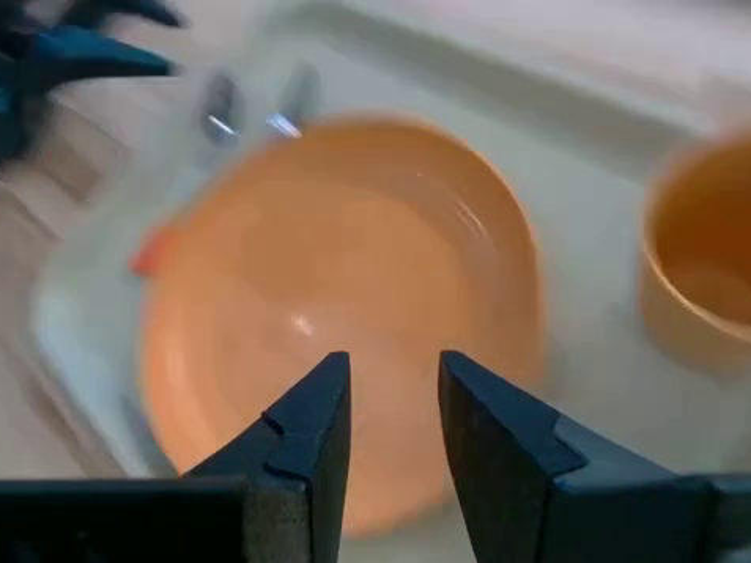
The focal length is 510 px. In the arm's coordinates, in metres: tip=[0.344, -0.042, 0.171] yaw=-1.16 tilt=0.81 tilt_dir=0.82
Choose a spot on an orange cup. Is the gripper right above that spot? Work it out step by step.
Orange cup: pixel (742, 266)
Spot straight below the gripper: (507, 435)
Error right in the picture ≈ 0.118 m
Error up in the picture ≈ 0.074 m
Picture right, in the arm's axes = (cos(yaw), sin(yaw)) = (cos(-1.16), sin(-1.16)) = (0.399, -0.917)
Picture up, in the arm's axes = (-sin(yaw), cos(yaw)) = (0.917, 0.399)
Move = error right · picture right + error up · picture up = 0.118 · (0.399, -0.917) + 0.074 · (0.917, 0.399) = (0.115, -0.079) m
Goal = tip + move = (0.344, -0.042) + (0.115, -0.079) = (0.459, -0.121) m
Length of the move = √(0.115² + (-0.079)²) = 0.140 m
Lined up (within 0.02 m)? 0.140 ≥ 0.02, so no
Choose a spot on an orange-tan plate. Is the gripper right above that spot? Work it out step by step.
Orange-tan plate: pixel (350, 246)
Spot straight below the gripper: (507, 435)
Error right in the picture ≈ -0.086 m
Error up in the picture ≈ 0.120 m
Picture right, in the arm's axes = (cos(yaw), sin(yaw)) = (cos(-1.16), sin(-1.16)) = (0.399, -0.917)
Picture up, in the arm's axes = (-sin(yaw), cos(yaw)) = (0.917, 0.399)
Move = error right · picture right + error up · picture up = -0.086 · (0.399, -0.917) + 0.120 · (0.917, 0.399) = (0.076, 0.127) m
Goal = tip + move = (0.344, -0.042) + (0.076, 0.127) = (0.420, 0.085) m
Length of the move = √(0.076² + 0.127²) = 0.148 m
Lined up (within 0.02 m)? 0.148 ≥ 0.02, so no
